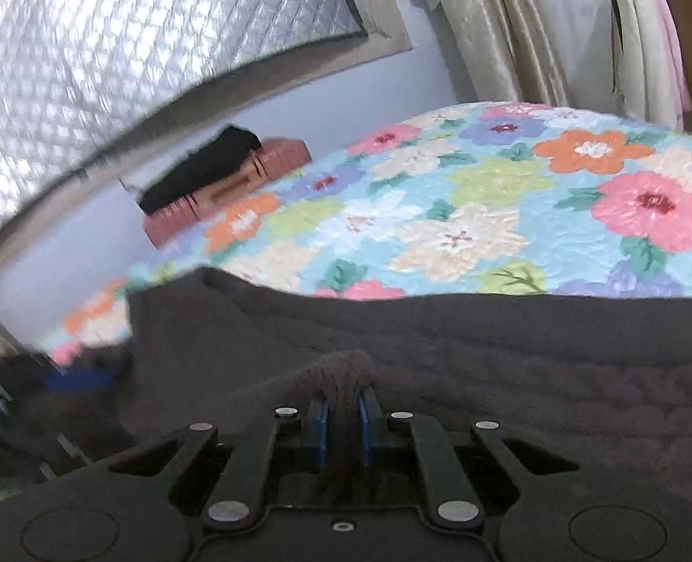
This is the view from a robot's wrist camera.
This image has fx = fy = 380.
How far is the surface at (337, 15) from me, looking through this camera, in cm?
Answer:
95.7 cm
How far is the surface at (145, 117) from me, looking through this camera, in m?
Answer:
0.842 m
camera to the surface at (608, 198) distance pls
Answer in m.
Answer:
0.356 m
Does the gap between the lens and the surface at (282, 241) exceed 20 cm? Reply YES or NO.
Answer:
YES
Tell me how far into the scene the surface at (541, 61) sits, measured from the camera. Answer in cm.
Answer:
96.3 cm
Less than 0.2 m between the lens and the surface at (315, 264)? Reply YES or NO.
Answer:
NO
